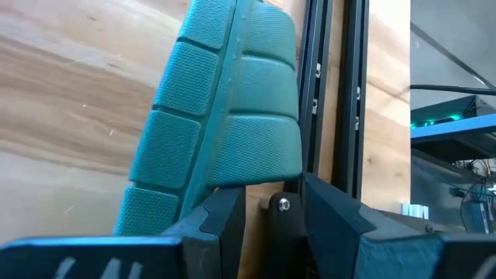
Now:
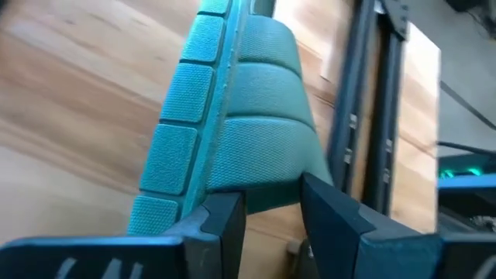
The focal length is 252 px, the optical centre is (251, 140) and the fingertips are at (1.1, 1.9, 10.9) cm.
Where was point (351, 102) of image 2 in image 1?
[316, 52]
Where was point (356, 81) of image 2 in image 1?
[320, 30]
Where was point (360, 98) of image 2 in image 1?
[325, 46]
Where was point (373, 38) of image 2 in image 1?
out of view
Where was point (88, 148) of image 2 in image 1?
[24, 124]
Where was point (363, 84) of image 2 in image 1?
[328, 32]
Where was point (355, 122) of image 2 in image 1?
[320, 70]
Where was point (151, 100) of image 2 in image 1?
[92, 66]
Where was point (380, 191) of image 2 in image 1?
[352, 140]
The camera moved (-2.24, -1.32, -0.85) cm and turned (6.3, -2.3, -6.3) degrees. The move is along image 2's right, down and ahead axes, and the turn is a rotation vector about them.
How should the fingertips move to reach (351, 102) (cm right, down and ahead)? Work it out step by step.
Match in image 1: (316, 52)
Lens distortion: small
With the camera's turn undone = (316, 52) rotated by (-6.3, 2.3, 6.3) degrees = (332, 89)
Parallax in x = 332 - 351 = -19 px
Pixels from centre = 332 - 251 = 81 px
Depth = (focal length · move right - pixels from centre · move ahead) / parallax = (252 · (-2.24) - 81 · (-0.85)) / (-19) = (-564.48 - (-68.85)) / (-19) = -495.63 / (-19) = 26.1 cm
Right of the camera = (x - centre x) · depth / focal length = (351 - 251) · 26.1 / 252 = 10.4 cm
Down from the camera = (y - centre y) · depth / focal length = (102 - 140) · 26.1 / 252 = -3.9 cm
Offset = (right, down, depth) - fingertips = (10.4, -3.9, 26.1) - (1.1, 1.9, 10.9) = (9.3, -5.8, 15.2) cm
Between the fingers? no
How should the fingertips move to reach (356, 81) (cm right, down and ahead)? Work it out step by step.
Match in image 1: (320, 30)
Lens distortion: small
With the camera's turn undone = (320, 30) rotated by (-6.3, 2.3, 6.3) degrees = (338, 69)
Parallax in x = 338 - 356 = -18 px
Pixels from centre = 338 - 251 = 87 px
Depth = (focal length · move right - pixels from centre · move ahead) / parallax = (252 · (-2.24) - 87 · (-0.85)) / (-18) = (-564.48 - (-73.95)) / (-18) = -490.53 / (-18) = 27.3 cm
Right of the camera = (x - centre x) · depth / focal length = (356 - 251) · 27.3 / 252 = 11.4 cm
Down from the camera = (y - centre y) · depth / focal length = (81 - 140) · 27.3 / 252 = -6.4 cm
Offset = (right, down, depth) - fingertips = (11.4, -6.4, 27.3) - (1.1, 1.9, 10.9) = (10.3, -8.3, 16.4) cm
Between the fingers? no
